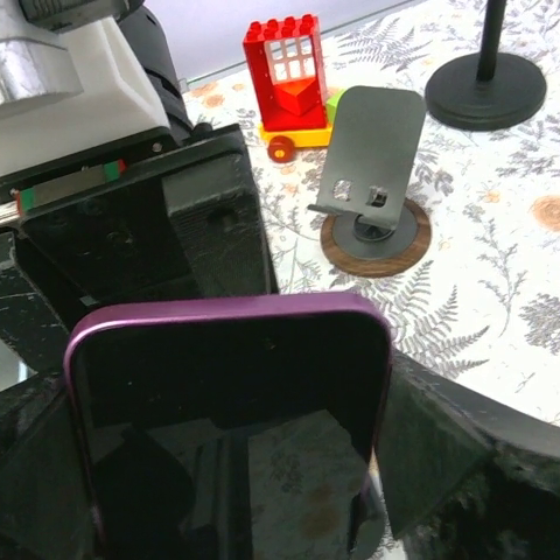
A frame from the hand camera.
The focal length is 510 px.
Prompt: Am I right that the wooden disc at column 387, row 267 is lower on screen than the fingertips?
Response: No.

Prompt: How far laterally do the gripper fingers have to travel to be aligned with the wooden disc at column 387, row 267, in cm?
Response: 12.2 cm right.

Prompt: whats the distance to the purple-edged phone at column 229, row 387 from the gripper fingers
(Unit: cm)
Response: 3.3 cm.

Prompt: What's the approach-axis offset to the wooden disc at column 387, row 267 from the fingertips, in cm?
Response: 19.5 cm.

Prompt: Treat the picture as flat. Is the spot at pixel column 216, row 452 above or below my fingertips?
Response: Below.

